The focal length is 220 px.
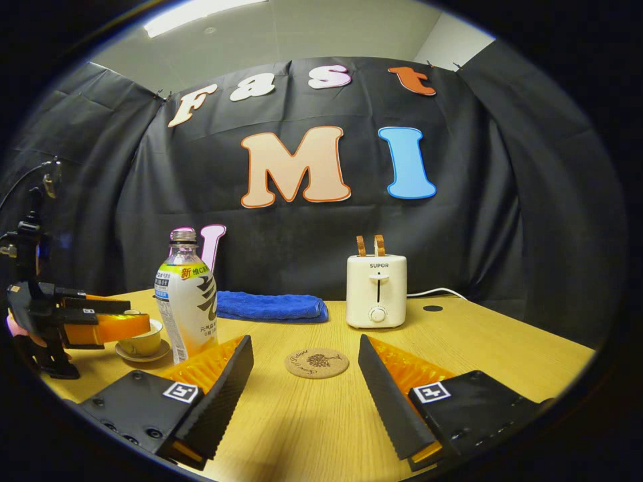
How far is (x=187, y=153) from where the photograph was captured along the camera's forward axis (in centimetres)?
72.2

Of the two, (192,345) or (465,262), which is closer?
(192,345)

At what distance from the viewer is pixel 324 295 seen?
2.222ft

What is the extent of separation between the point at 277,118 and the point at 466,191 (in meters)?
0.75

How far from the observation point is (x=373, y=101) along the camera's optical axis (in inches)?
26.31

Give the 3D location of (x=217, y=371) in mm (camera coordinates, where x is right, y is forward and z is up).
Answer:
(-55, 85, -79)

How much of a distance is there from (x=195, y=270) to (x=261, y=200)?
1.856 feet

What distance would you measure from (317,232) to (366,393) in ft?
1.80

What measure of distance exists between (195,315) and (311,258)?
53.2 centimetres

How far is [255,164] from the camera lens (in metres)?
0.70

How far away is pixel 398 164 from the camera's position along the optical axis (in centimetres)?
64.3

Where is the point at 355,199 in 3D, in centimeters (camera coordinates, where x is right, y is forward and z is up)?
(10.8, 66.6, 15.1)

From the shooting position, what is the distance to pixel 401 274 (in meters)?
0.41

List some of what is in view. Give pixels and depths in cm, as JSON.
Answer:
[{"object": "white toaster", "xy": [376, 290], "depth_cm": 41.0}, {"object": "round cork coaster", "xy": [315, 363], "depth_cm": 27.3}, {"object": "teacup", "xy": [143, 342], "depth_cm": 17.2}]

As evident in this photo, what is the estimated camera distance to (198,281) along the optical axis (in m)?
0.17

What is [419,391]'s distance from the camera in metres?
0.06

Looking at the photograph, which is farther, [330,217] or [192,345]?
[330,217]

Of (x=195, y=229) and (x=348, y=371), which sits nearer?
(x=348, y=371)
